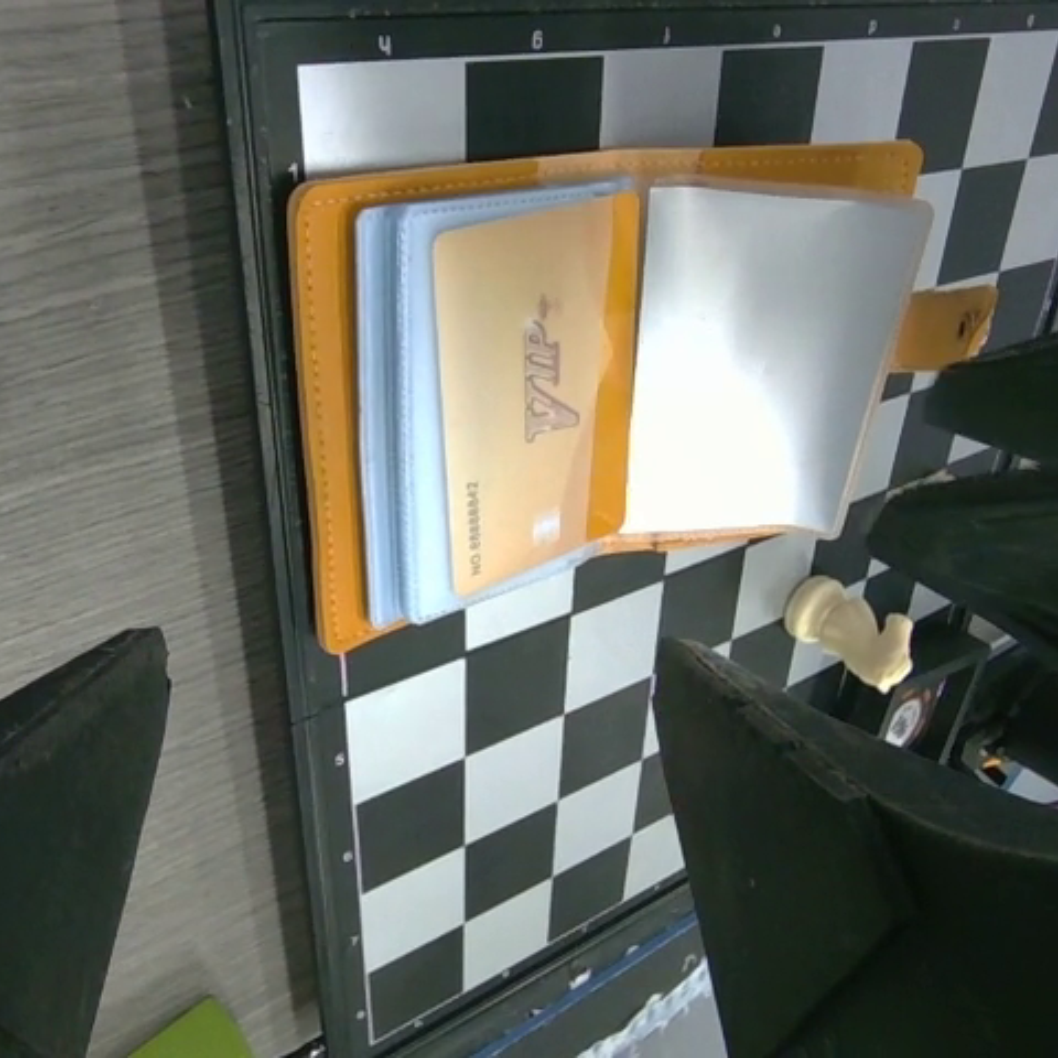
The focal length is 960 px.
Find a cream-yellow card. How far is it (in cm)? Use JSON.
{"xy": [523, 265], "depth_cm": 19.8}
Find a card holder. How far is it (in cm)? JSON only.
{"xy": [873, 166], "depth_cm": 22.7}
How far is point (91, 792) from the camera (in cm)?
11.5
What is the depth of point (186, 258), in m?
0.195
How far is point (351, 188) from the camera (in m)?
0.178
